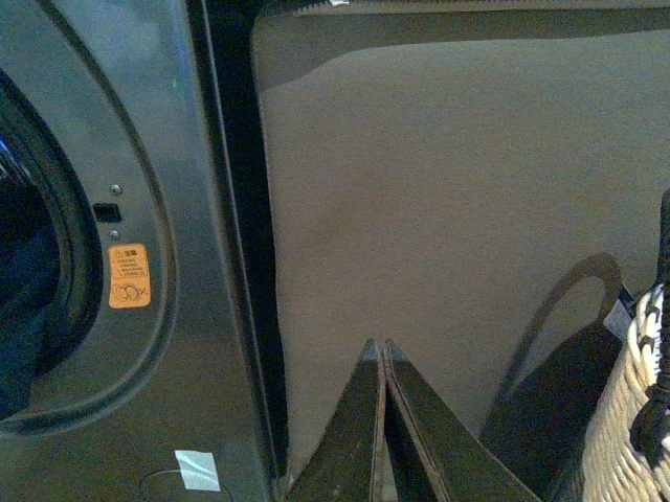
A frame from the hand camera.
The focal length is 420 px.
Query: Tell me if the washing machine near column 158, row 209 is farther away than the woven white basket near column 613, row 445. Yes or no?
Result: Yes.
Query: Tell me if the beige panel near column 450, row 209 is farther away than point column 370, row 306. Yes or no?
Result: No.
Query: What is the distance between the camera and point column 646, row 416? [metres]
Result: 0.198 m.
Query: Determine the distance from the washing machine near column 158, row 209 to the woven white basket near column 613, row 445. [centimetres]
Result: 33.6 cm.
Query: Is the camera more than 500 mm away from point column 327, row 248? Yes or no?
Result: No.
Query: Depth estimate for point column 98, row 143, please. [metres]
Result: 0.284 m.
